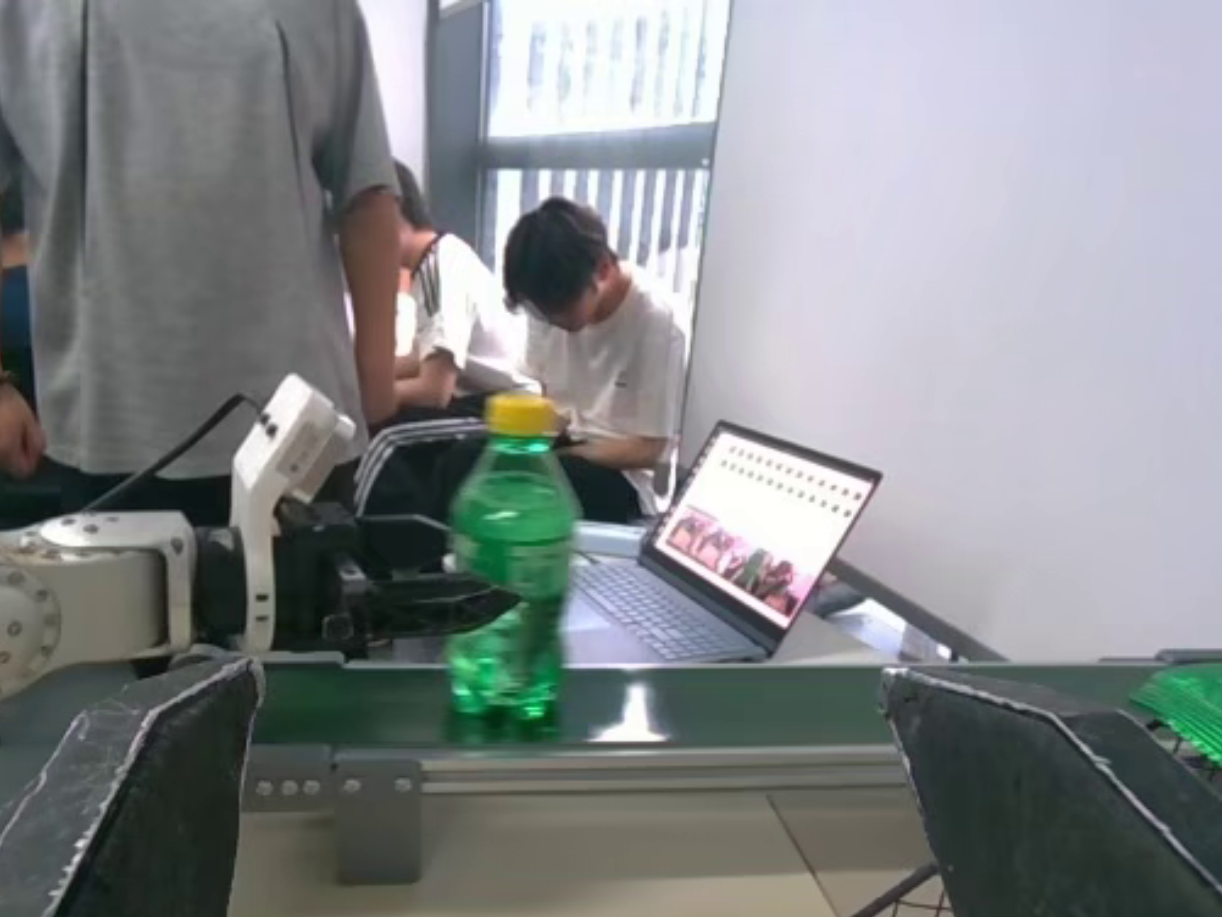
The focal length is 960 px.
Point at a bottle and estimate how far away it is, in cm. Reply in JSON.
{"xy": [513, 513], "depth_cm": 44.3}
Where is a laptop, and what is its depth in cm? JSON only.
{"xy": [730, 567], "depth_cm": 113.0}
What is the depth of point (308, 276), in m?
1.054
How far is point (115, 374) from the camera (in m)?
1.021
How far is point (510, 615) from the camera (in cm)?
45.6
